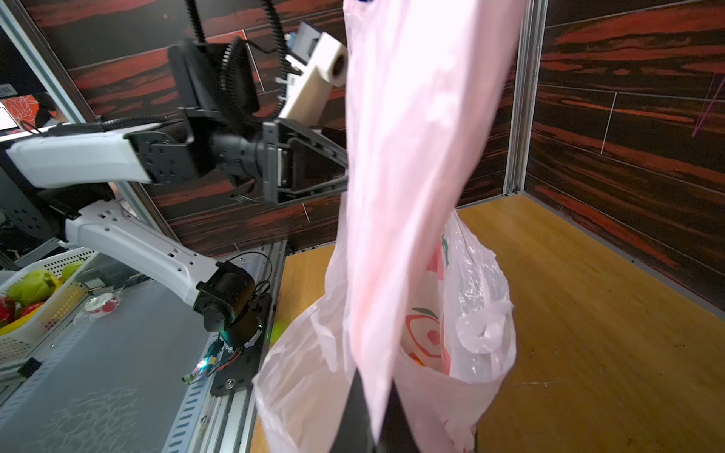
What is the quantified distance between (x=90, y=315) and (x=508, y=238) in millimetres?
1050

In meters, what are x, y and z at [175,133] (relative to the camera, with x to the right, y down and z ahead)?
(-0.206, -0.089, 0.266)

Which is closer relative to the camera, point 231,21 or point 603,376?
point 603,376

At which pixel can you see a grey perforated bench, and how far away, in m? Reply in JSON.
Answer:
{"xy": [98, 384], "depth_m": 0.481}

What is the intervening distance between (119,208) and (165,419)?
32.1cm

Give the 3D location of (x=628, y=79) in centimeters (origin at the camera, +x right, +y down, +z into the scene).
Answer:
(44.7, -23.4, 43.8)

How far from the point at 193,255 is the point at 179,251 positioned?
21 millimetres

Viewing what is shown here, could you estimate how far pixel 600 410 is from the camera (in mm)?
312

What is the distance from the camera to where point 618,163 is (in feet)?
1.604

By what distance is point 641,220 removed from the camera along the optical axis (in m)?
0.472

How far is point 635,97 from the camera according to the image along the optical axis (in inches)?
17.05

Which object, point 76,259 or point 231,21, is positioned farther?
point 76,259

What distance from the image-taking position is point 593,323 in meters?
0.399

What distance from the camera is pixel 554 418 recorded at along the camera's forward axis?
0.314 m

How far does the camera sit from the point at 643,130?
0.433 meters

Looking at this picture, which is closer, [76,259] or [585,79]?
[585,79]

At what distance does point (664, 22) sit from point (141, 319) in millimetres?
1121

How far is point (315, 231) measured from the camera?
0.775 meters
